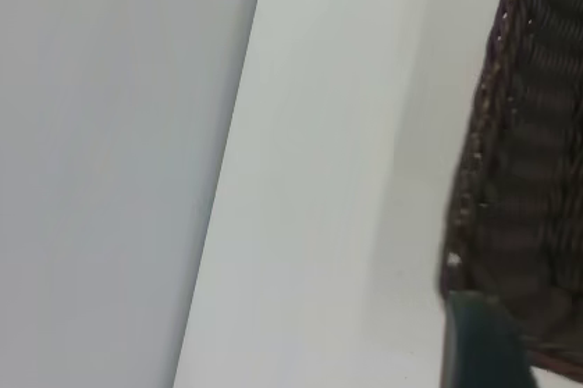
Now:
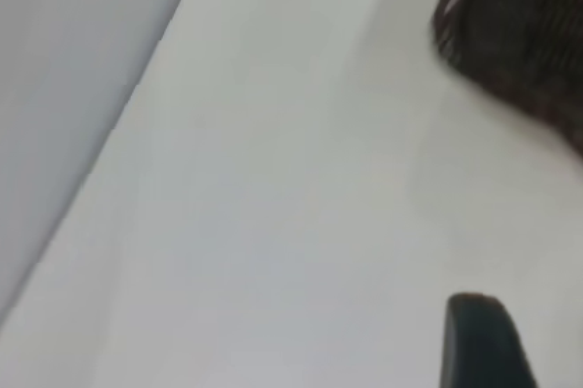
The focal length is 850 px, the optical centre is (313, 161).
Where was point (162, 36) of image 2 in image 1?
[179, 340]
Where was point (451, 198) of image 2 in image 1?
out of view
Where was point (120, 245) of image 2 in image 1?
out of view
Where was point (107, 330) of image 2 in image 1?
out of view
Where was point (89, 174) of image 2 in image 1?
out of view
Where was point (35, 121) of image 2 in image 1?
out of view
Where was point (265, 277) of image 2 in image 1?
out of view
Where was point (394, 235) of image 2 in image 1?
out of view
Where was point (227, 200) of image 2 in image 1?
out of view
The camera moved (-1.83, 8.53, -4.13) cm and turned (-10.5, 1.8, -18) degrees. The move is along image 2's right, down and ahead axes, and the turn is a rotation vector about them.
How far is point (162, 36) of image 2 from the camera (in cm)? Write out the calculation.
In image 1: (179, 340)
Lens distortion: small
With the camera's turn undone = (179, 340) rotated by (10.5, -1.8, 18) degrees = (130, 131)
Parallax in y = 131 − 36 = 95 px
Pixels from centre = 131 − 161 = -30 px
Depth = (focal length × move down − pixels from centre × move ahead) / parallax = (850 × 8.53 − (-30) × (-4.13)) / 95 = (7250.5 − 123.9) / 95 = 7126.6 / 95 = 75.0 cm
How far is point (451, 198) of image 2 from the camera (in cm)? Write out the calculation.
In image 1: out of view, so can't triangulate
Depth ≈ 62.5 cm
